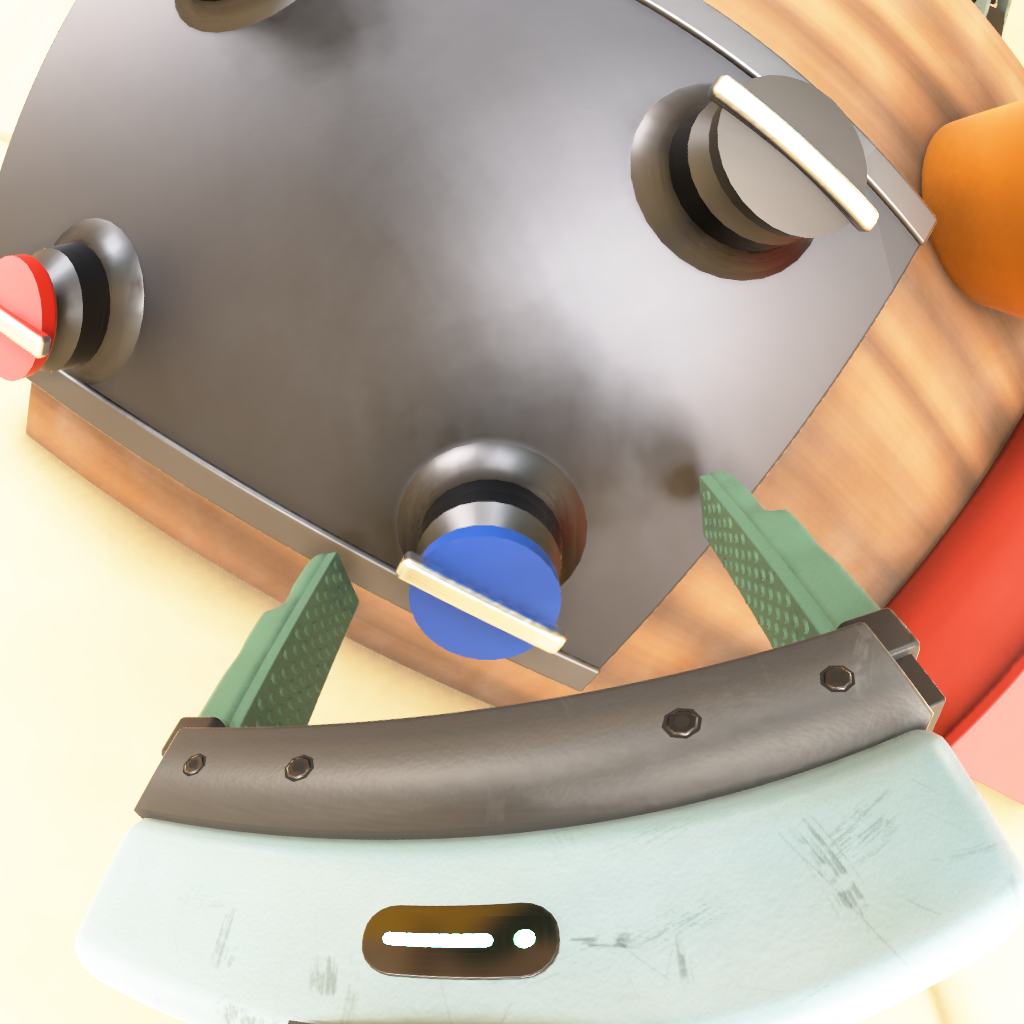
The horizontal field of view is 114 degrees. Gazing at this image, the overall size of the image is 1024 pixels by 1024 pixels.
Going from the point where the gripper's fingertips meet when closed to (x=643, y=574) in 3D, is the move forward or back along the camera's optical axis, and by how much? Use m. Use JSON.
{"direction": "forward", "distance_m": 0.028}

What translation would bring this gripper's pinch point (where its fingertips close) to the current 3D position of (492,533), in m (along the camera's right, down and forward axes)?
(-0.007, -0.004, -0.022)

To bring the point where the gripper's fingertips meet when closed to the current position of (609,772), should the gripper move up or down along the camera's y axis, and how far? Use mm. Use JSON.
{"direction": "down", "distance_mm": 19}

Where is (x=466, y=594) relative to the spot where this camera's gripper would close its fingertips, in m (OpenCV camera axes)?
(-0.014, 0.012, -0.020)

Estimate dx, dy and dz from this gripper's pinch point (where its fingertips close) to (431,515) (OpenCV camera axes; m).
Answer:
(-0.026, -0.008, 0.000)

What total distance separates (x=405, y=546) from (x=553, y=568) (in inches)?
2.42

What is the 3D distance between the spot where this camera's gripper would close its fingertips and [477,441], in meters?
0.04

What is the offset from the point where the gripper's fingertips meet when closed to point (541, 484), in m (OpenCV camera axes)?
(0.007, -0.018, 0.009)

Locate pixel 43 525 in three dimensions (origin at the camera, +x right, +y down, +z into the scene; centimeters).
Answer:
(-22.0, 0.6, 17.1)

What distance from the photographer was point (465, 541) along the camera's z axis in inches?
5.10

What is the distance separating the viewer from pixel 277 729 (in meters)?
0.07

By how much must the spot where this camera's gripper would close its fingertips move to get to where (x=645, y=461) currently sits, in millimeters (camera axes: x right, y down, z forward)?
(41, -26, 9)

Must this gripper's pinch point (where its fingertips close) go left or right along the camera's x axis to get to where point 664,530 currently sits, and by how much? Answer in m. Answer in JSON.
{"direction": "right", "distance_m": 0.051}

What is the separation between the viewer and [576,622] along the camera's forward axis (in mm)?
190

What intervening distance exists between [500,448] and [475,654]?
6.3cm

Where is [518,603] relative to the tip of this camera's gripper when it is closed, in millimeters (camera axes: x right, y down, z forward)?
(0, 15, -15)

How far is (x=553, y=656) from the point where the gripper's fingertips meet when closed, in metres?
0.07

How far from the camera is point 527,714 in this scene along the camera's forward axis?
62 mm

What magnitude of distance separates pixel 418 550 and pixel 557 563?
0.136 feet

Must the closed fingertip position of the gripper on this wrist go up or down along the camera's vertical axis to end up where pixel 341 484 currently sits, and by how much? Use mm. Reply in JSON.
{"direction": "up", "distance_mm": 19}
